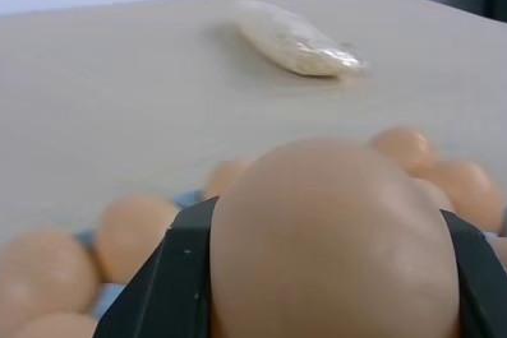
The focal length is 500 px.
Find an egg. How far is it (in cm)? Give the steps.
Position in the image: (333, 271)
Endpoints: (212, 304), (457, 299)
Span in pixels = sqrt((457 - 212)**2 + (304 - 299)**2) = 245 px
Real span ~ 3.3 cm
Distance = focal length * real span / span in pixels = 500 * 3.3 / 245 = 6.7 cm
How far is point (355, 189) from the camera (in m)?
0.07
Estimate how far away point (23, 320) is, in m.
0.17
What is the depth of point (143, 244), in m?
0.19
